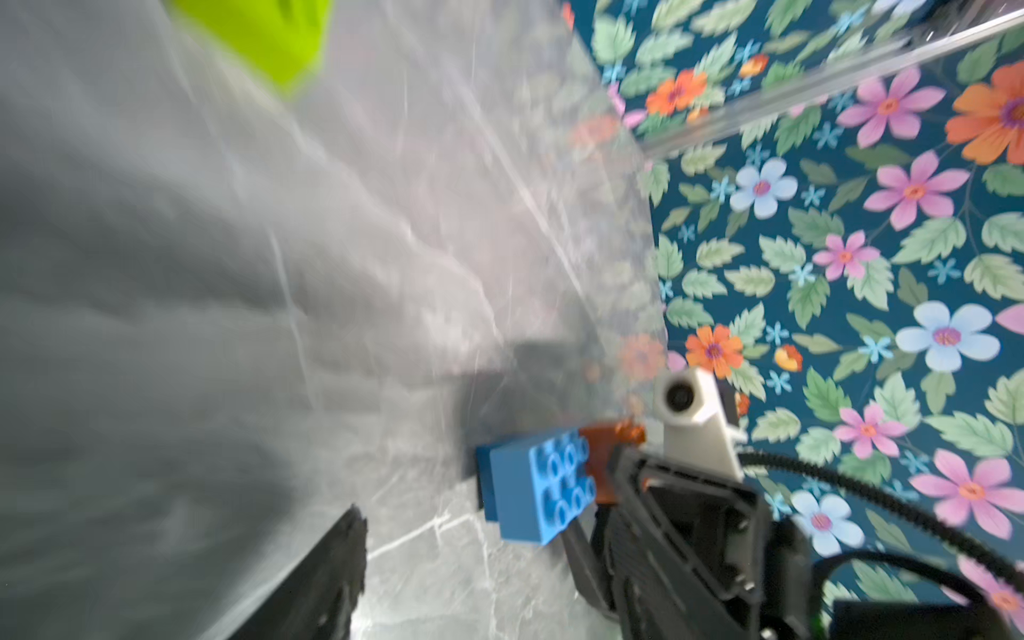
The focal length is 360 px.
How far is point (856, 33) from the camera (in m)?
0.499
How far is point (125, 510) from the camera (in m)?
0.074
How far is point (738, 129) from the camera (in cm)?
61.8
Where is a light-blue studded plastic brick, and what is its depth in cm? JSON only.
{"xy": [545, 489], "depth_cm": 14.6}
